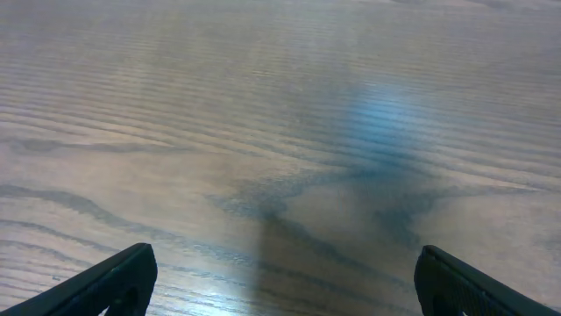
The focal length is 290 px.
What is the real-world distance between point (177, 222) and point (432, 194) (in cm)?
18.1

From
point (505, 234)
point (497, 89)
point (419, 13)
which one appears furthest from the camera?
point (419, 13)

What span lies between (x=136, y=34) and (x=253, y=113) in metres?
0.157

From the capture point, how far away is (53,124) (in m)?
0.244

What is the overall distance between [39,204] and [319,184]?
213mm

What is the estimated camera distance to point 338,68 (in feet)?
0.812

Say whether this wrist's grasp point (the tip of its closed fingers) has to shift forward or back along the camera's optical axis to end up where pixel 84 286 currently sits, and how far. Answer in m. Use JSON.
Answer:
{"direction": "back", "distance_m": 0.031}

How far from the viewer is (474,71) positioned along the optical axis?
0.237m

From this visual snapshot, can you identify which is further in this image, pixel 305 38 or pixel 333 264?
pixel 305 38

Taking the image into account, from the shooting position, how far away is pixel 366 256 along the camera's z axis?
185 millimetres

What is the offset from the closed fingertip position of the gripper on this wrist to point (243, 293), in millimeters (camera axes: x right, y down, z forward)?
(-24, 52, 86)

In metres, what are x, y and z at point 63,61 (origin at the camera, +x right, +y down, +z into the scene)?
(-0.212, -0.094, 0.273)

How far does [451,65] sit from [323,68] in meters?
0.109

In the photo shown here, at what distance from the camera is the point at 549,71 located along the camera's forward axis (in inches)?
9.12

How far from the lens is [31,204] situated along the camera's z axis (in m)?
0.215

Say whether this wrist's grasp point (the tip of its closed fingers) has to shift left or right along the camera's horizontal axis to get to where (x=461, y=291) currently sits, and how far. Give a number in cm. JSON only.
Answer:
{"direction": "right", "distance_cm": 4.6}

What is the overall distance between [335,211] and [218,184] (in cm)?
8.7

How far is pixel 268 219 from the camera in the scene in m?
0.199

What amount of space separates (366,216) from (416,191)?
0.040 m

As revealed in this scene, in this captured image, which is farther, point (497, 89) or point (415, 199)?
point (497, 89)

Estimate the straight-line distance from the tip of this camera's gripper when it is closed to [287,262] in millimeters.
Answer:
98

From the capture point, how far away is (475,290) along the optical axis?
0.219 feet

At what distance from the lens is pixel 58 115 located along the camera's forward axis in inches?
9.74

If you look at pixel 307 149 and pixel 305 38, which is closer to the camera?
pixel 307 149

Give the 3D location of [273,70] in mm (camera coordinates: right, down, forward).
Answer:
(-8, -78, 251)

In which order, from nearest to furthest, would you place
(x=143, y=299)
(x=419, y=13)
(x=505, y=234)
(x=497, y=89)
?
(x=143, y=299)
(x=505, y=234)
(x=497, y=89)
(x=419, y=13)

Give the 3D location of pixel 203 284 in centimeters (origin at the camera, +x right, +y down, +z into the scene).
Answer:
(-5.1, 8.2, 18.5)
